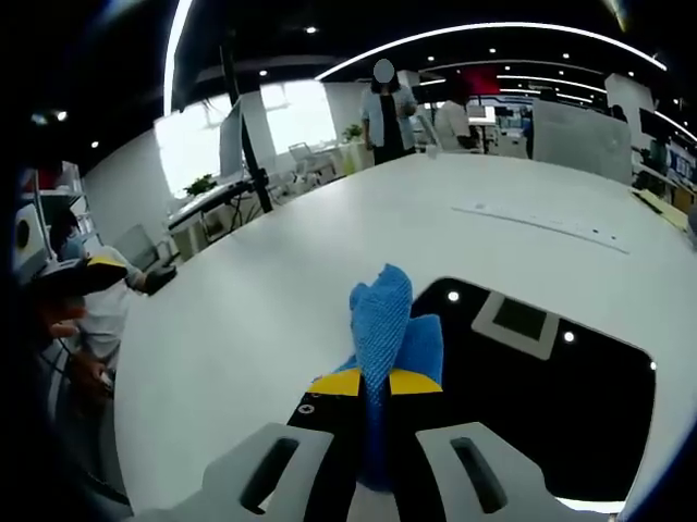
Subtracting the depth of the blue cleaning cloth near (387, 310) from that of the white table near (272, 283) gives 14.8cm.
Looking at point (333, 104) and point (223, 274), the camera sits closer to point (223, 274).
Taking depth into account, the white table near (272, 283) and point (438, 135) are 178.3cm apart.
Point (438, 135) sits 152.0cm from the camera.
The distance from point (294, 248) to the blue cleaning cloth near (387, 310) is 25.2cm.
Comparing point (198, 263) and point (267, 261), the smaller distance from the camera belongs to point (267, 261).
The distance from point (333, 104) to point (402, 295) is 566.0cm.
